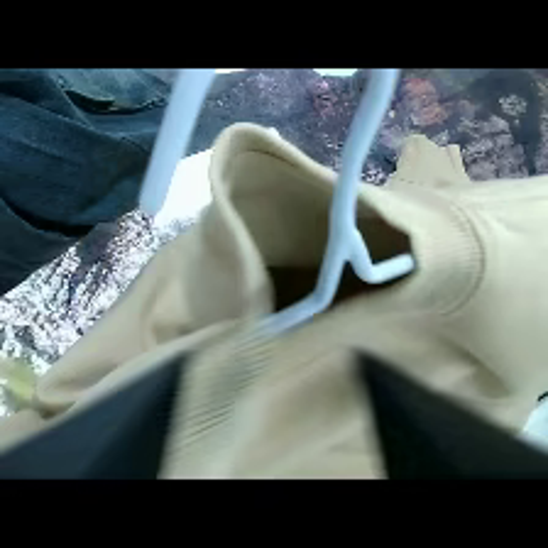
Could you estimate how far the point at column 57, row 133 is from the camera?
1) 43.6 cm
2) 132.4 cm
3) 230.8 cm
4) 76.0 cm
1)
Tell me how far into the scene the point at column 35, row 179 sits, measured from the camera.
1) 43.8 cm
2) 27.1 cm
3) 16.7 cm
1)
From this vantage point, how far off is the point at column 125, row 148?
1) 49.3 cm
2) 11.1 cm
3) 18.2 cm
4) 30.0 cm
1)
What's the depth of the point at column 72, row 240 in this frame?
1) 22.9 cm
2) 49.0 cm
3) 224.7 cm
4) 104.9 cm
2)
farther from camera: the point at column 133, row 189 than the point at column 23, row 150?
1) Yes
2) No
1)
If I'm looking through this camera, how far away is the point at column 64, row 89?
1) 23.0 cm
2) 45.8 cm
2)
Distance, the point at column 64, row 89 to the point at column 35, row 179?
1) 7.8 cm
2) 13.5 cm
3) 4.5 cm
1)
